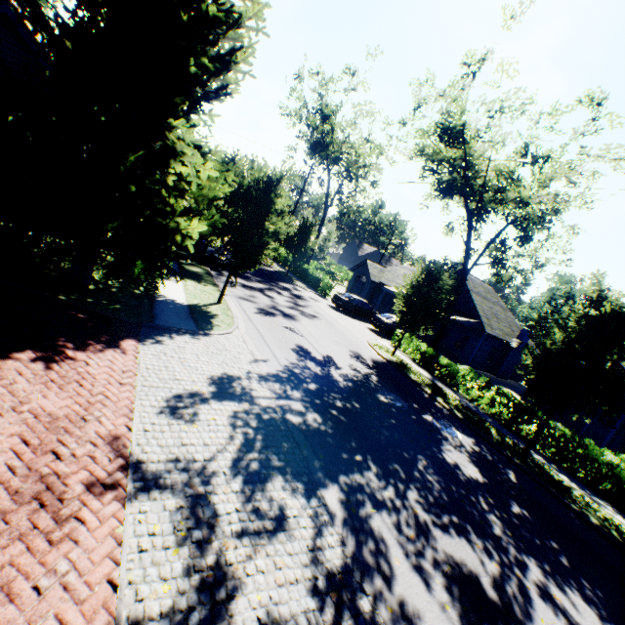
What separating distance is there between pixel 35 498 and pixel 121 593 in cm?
154

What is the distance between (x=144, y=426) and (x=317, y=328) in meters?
12.6

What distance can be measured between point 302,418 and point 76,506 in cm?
497

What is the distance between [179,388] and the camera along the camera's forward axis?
7.05 metres

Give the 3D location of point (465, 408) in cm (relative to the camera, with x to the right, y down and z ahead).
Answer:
(727, 458, 1487)

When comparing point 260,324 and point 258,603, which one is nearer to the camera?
point 258,603

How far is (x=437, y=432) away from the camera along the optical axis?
11070 millimetres

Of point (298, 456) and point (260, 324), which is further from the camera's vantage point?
point (260, 324)

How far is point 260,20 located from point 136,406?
969cm

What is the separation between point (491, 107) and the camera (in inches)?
575

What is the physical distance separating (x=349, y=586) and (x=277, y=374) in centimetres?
600

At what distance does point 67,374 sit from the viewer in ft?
19.1

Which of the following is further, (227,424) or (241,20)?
(241,20)

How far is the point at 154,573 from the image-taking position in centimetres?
360

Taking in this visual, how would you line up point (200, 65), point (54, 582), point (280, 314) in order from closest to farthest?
point (54, 582), point (200, 65), point (280, 314)

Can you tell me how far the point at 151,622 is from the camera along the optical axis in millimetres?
3201

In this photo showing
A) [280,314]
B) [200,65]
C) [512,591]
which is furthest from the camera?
[280,314]

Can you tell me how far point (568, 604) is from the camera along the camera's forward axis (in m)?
5.92

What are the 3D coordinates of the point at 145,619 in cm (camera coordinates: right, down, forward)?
(-171, 315, 321)

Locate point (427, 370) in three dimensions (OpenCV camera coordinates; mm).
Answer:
(7011, 3550, 19094)

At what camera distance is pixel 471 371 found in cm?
1702

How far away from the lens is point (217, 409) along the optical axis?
6.85 meters

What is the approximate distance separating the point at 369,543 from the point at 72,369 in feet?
20.6
